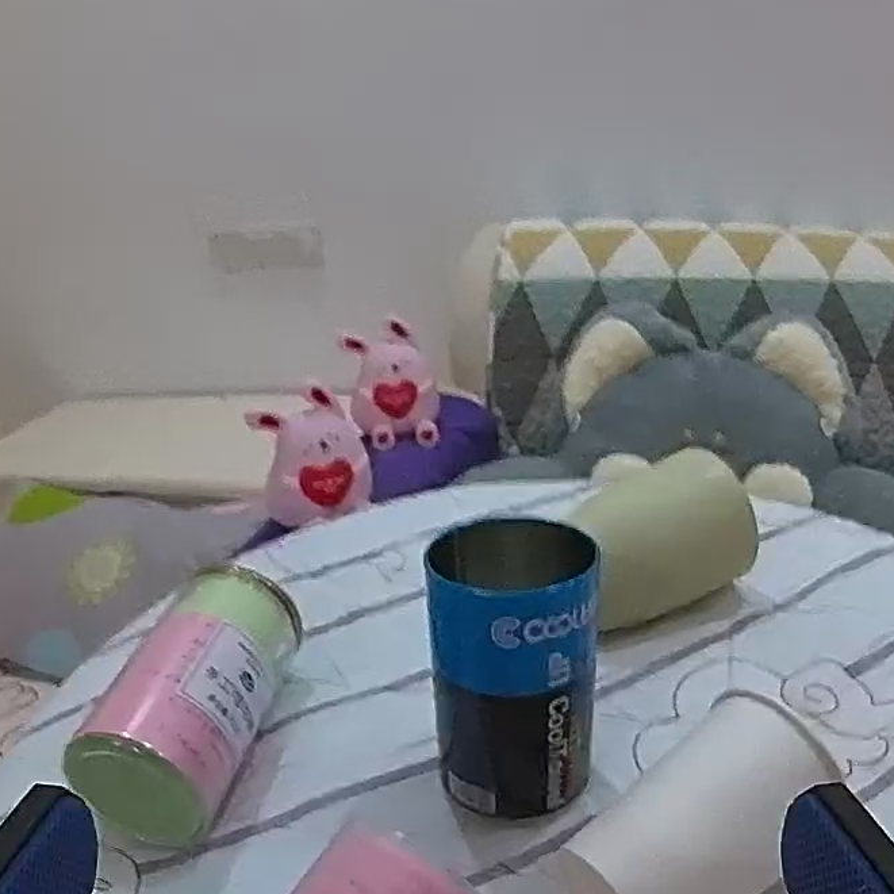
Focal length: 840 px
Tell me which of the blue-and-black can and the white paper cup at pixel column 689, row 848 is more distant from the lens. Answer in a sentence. Of the blue-and-black can and the white paper cup at pixel column 689, row 848, the one with the larger depth is the blue-and-black can.
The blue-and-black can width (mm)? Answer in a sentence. For the blue-and-black can, the width is 60 millimeters.
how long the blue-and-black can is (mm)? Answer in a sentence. A ruler laid along the blue-and-black can would read about 120 millimeters.
